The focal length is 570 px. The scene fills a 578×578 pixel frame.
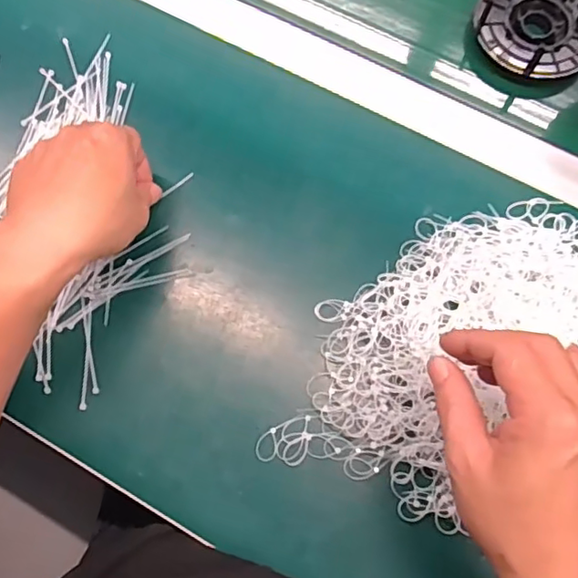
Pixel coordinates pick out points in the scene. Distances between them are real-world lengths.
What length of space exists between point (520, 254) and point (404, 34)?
0.221 metres

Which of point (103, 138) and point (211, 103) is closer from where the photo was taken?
point (103, 138)

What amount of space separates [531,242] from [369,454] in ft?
0.628

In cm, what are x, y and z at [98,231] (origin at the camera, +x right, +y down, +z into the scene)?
(-11.5, -3.5, 34.2)

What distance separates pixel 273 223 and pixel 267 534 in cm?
22.3

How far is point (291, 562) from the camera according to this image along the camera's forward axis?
0.365 meters

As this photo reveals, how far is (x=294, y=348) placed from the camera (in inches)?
16.13

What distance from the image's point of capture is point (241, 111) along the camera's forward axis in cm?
46.8

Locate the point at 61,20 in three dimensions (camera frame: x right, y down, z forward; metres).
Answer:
(-0.195, -0.230, 0.490)

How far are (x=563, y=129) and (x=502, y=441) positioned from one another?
36.5 cm

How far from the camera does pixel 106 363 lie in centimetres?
40.8

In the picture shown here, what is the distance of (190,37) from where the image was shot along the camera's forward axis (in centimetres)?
49.0

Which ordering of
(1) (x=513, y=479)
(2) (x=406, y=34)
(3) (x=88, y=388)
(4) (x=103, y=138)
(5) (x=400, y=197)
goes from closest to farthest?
(1) (x=513, y=479), (4) (x=103, y=138), (3) (x=88, y=388), (5) (x=400, y=197), (2) (x=406, y=34)

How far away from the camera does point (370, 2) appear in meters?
0.502

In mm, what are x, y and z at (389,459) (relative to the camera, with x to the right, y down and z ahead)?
(68, 115, 384)

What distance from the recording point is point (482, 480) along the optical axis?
280mm

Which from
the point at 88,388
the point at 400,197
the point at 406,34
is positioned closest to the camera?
the point at 88,388

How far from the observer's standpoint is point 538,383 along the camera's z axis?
27.4 cm

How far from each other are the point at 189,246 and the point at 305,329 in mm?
110

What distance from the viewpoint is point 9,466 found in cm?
92.6

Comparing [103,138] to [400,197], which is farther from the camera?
[400,197]

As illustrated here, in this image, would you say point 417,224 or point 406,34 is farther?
point 406,34

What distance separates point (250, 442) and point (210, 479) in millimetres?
37
